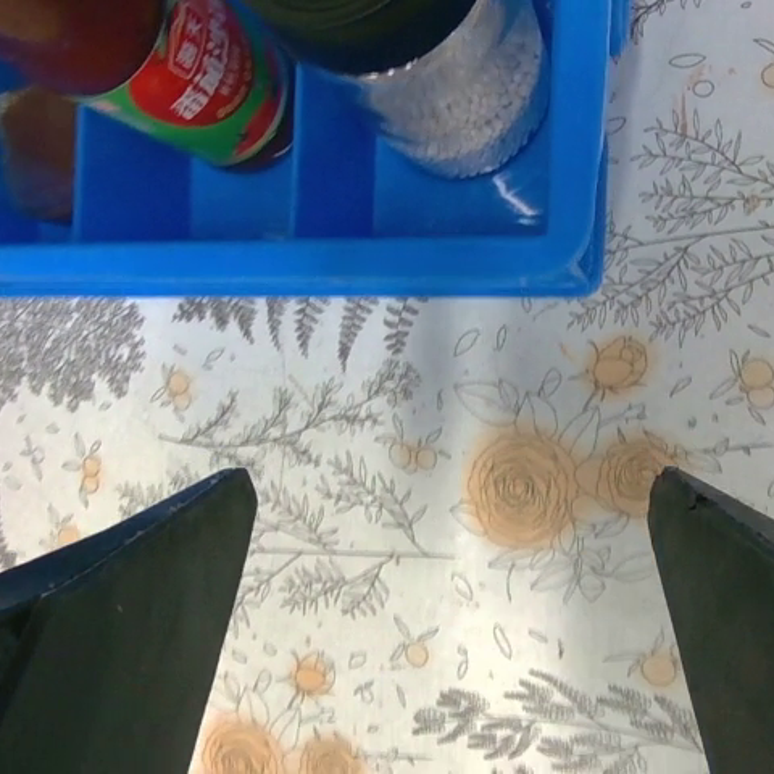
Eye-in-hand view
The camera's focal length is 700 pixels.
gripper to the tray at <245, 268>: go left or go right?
left
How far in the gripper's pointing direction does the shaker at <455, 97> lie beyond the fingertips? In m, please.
0.10
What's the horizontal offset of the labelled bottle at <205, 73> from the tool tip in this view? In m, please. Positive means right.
-0.07
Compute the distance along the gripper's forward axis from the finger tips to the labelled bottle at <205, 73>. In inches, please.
5
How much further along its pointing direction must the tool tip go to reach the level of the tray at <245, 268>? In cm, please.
6
